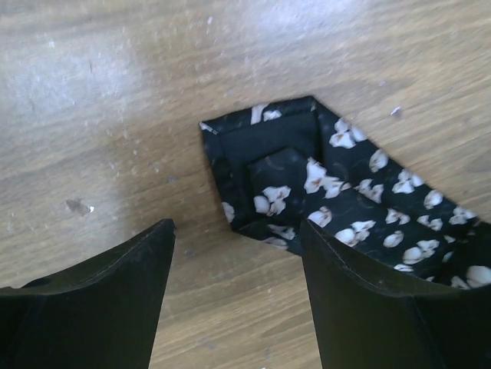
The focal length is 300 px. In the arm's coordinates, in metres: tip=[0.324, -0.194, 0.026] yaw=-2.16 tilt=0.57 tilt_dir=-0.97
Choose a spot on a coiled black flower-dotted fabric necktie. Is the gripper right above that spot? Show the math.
Coiled black flower-dotted fabric necktie: at (288, 161)
Going straight down, the gripper lands at: (231, 218)
Error right in the image ≈ 0.030 m
Error up in the image ≈ 0.029 m
Image right, in the arm's axes = (cos(yaw), sin(yaw)) = (cos(-2.16), sin(-2.16)) = (-0.556, -0.831)
Image up, in the arm's axes = (-sin(yaw), cos(yaw)) = (0.831, -0.556)
Move = error right · image right + error up · image up = 0.030 · (-0.556, -0.831) + 0.029 · (0.831, -0.556) = (0.007, -0.041) m
New position = tip + move = (0.324, -0.194) + (0.007, -0.041) = (0.331, -0.235) m
Distance to move = √(0.007² + (-0.041)²) = 0.042 m
Lined up (within 0.02 m)? 0.042 ≥ 0.02, so no
